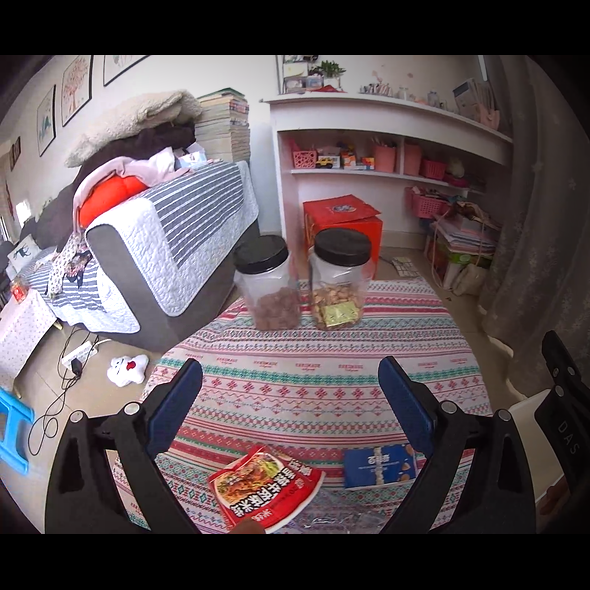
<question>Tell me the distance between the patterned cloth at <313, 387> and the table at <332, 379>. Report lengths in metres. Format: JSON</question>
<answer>{"result_m": 0.032}</answer>
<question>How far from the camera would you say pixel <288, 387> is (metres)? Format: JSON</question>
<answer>{"result_m": 0.338}</answer>
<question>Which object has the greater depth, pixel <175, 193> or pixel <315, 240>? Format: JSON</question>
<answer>{"result": "pixel <175, 193>"}</answer>
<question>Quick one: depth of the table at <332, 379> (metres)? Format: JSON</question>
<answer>{"result_m": 0.343}</answer>
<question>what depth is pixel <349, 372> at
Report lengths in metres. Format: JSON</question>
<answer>{"result_m": 0.348}</answer>
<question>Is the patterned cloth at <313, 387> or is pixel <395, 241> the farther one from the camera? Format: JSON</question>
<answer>{"result": "pixel <395, 241>"}</answer>
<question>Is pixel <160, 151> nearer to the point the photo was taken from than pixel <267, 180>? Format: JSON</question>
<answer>{"result": true}</answer>
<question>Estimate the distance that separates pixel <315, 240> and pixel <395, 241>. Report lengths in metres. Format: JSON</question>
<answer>{"result_m": 1.027}</answer>
